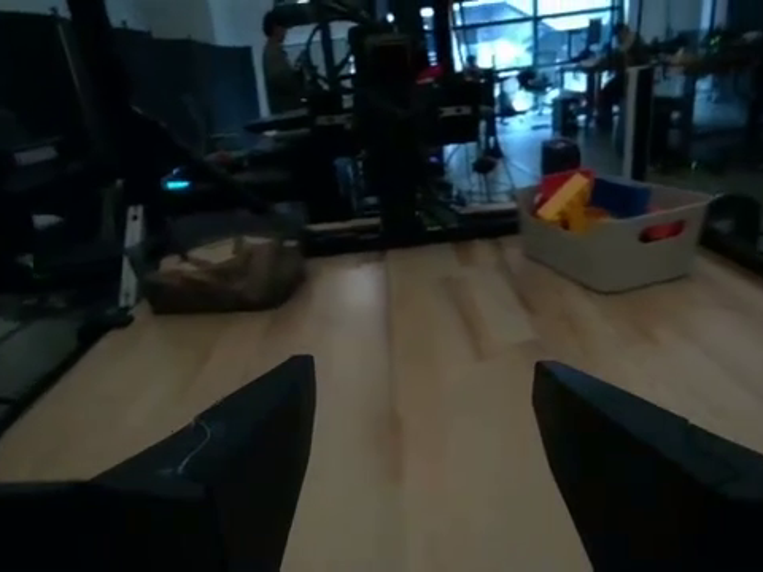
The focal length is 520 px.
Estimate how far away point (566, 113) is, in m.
4.60
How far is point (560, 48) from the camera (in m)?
4.45
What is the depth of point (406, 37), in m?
0.56
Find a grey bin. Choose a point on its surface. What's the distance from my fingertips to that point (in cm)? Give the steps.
Where the fingertips would meet: pixel (430, 375), depth ≈ 10.9 cm
Grey bin: pixel (604, 256), depth ≈ 52.6 cm
Forward = object depth − fingertip depth = 52.6 − 10.9 = 41.7 cm
Right of the fingertips ≈ 21.9 cm
Down from the fingertips ≈ -5.1 cm
Total distance = √(forward² + right² + down²) = √(41.7² + 21.9² + (-5.1)²) = 47.4 cm
